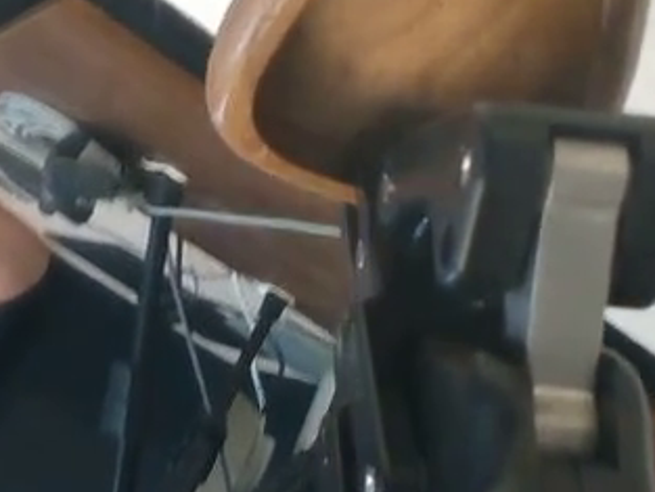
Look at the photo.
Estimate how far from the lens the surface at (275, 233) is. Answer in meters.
1.020m.

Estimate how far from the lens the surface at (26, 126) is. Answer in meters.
1.027m.

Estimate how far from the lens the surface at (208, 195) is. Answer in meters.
0.991m.

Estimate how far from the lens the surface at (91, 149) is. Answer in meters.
0.965m.

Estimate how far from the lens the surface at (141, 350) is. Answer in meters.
1.007m.

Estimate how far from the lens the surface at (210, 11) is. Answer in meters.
0.573m.

